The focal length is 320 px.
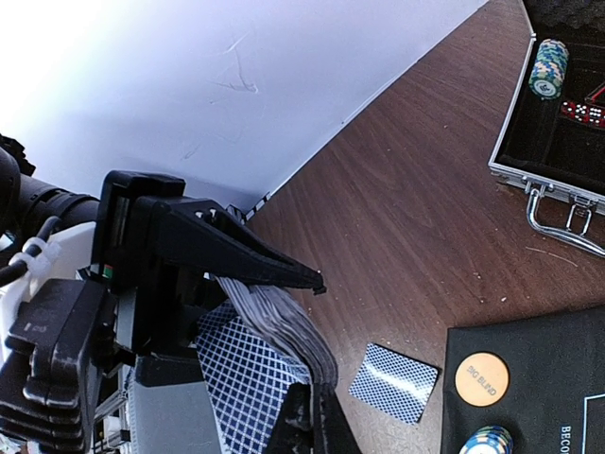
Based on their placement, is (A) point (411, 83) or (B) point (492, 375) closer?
(B) point (492, 375)

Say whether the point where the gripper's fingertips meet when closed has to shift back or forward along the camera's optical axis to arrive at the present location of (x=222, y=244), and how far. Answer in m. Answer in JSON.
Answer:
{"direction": "forward", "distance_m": 0.032}

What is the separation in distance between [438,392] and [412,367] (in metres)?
0.04

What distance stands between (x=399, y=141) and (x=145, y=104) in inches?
15.93

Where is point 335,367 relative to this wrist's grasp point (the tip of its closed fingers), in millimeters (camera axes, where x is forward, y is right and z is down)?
(13, 8, -5)

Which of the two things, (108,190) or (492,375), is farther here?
(492,375)

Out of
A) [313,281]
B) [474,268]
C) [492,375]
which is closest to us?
[313,281]

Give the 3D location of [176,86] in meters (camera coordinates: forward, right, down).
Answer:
(0.455, -0.211, -0.223)

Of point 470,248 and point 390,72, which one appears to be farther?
point 390,72

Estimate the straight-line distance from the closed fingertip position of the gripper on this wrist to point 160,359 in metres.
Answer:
0.07

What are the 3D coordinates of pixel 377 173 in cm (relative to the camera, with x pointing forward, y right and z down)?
(42.3, 9.5, -6.9)

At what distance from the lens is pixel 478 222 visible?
0.30 metres

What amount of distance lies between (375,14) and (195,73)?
0.31 meters

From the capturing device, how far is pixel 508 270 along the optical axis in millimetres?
261

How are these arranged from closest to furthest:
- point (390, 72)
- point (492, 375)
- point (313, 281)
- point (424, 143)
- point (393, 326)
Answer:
point (313, 281) → point (492, 375) → point (393, 326) → point (424, 143) → point (390, 72)

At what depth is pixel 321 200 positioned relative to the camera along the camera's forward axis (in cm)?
47.6

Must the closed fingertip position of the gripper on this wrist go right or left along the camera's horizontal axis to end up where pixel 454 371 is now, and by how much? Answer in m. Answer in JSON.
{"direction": "right", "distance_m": 0.130}

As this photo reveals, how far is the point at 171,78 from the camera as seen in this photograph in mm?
443

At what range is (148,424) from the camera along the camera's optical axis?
53.5 cm

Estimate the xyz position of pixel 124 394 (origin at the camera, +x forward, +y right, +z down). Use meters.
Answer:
(0.651, -0.468, 0.435)

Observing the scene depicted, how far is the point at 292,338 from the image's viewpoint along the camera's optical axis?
10.0cm

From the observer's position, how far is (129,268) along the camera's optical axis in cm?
11.8

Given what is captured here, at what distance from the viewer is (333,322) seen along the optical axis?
14.65 inches

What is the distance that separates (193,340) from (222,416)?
5.6 centimetres

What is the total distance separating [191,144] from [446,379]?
522mm

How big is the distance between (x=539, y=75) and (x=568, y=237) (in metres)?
0.18

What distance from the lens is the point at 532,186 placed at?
0.821 ft
